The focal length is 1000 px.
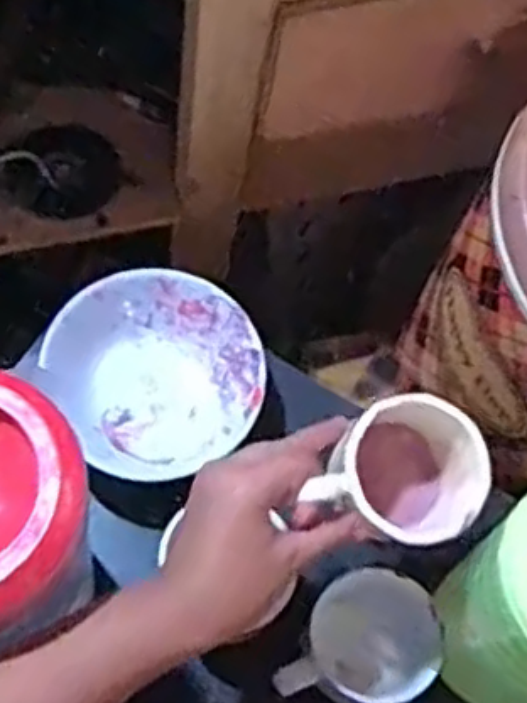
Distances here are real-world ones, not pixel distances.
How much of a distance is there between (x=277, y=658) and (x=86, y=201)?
0.434m

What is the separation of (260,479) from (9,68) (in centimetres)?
43.6

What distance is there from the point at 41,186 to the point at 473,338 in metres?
0.393

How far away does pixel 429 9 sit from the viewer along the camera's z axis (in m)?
0.704

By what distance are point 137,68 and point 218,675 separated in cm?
50.3

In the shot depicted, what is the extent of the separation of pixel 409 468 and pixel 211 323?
20.0cm

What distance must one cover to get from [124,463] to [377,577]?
194 millimetres

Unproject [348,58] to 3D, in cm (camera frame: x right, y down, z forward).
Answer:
(6.1, -21.1, 72.1)

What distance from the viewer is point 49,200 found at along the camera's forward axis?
0.862m

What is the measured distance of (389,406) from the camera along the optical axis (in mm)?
559

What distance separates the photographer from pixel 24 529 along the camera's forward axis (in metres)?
0.468

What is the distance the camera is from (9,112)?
0.803 metres

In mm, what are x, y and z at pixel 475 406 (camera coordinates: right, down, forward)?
(144, 37, 709)

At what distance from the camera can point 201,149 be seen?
76.7 cm

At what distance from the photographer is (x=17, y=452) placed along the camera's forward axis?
0.489m

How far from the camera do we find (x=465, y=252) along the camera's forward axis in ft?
2.250

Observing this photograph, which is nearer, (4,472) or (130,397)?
(4,472)

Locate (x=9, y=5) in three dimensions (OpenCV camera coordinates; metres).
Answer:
(-0.197, -0.269, 0.754)

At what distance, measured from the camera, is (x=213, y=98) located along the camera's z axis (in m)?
0.721
